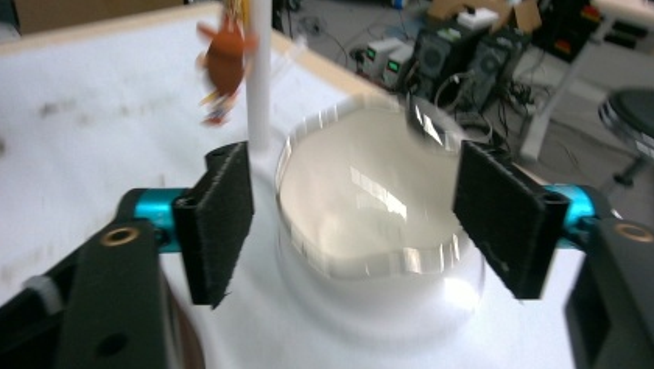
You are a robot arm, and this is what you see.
What is the distance between the camera and the bowl at pixel (369, 200)?
A. 340 millimetres
B. 240 millimetres
C. 480 millimetres
B

What is the distance between the camera and point (281, 267)?
A. 247 millimetres
B. 139 millimetres
C. 438 millimetres
A

What is the distance between the camera and point (332, 316)?
A. 315 millimetres
B. 454 millimetres
C. 218 millimetres
D. 151 millimetres
C

What is the distance between the camera and point (123, 246)?
A. 100 millimetres
B. 67 millimetres
B

What is the distance between the camera and point (298, 277)?
A. 166 millimetres
B. 234 millimetres
C. 118 millimetres
B

